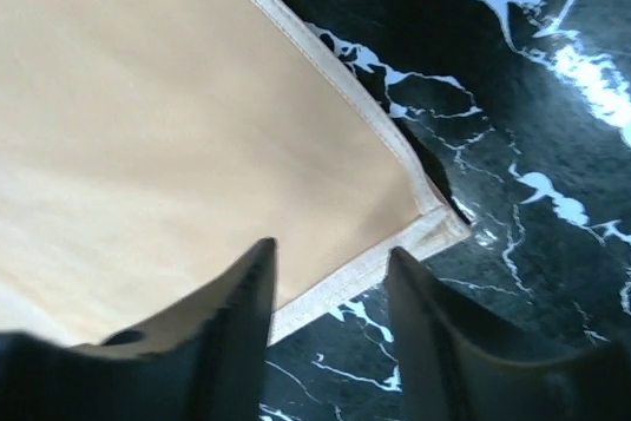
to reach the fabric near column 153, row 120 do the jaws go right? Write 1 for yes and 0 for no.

0

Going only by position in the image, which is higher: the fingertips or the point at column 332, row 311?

the fingertips

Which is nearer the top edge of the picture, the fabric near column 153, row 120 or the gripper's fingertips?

the fabric near column 153, row 120

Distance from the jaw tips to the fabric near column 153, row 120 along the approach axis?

67 mm

